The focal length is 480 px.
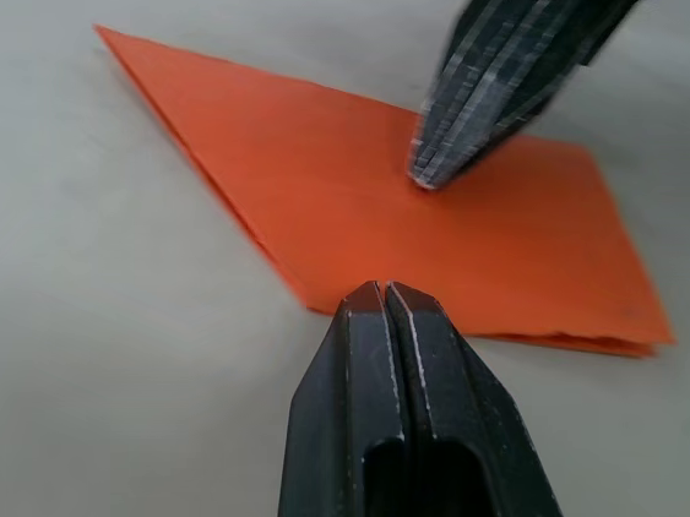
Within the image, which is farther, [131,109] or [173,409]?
[131,109]

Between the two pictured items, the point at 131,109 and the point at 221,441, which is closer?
the point at 221,441

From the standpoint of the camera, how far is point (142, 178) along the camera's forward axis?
124mm

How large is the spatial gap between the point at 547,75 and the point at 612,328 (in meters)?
0.063

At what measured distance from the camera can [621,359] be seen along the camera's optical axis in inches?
4.45

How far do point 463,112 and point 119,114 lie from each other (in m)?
0.094

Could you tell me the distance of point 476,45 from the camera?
12.0cm

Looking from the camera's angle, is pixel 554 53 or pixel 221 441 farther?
pixel 554 53

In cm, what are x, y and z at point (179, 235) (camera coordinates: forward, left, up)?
(11.5, 3.9, 0.5)

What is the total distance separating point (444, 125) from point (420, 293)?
0.191 feet

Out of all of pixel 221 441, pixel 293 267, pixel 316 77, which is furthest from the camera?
pixel 316 77

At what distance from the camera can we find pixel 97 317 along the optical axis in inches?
3.98

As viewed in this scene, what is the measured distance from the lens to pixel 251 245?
0.379ft

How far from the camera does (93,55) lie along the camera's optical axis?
14.9cm

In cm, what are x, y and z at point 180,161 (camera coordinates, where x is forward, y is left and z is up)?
(12.8, 4.3, 2.6)

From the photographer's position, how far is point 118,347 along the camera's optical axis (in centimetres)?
9.8

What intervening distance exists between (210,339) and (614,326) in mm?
96

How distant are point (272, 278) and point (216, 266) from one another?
0.044ft

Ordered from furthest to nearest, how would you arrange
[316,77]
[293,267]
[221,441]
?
1. [316,77]
2. [293,267]
3. [221,441]

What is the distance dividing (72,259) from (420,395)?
0.087 m

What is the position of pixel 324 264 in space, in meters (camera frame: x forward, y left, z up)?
(0.114, 0.005, -0.001)

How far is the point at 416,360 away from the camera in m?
0.066

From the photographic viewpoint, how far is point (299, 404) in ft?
0.213
